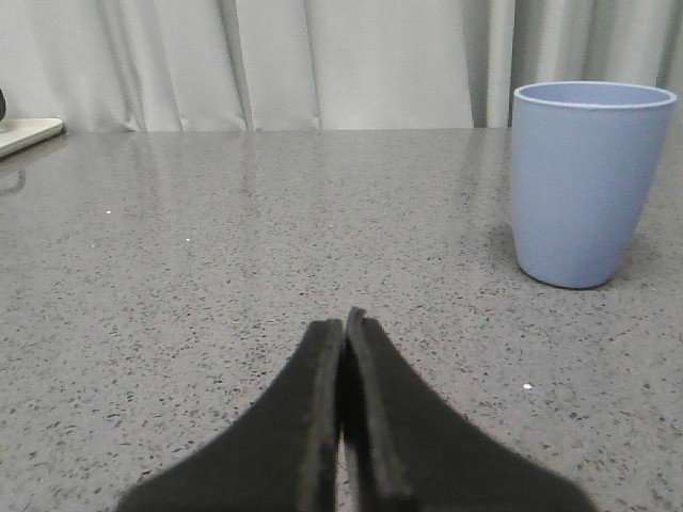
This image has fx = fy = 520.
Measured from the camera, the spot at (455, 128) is 66.4 cm away.
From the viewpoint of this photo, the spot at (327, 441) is 7.6 cm away.
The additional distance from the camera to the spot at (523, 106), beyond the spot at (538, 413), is 5.9 cm.
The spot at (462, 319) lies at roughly 27.3 cm from the camera.
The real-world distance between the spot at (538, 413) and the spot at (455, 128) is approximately 50.0 cm.
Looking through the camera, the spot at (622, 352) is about 24.5 cm away.
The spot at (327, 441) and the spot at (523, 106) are 23.6 cm apart.
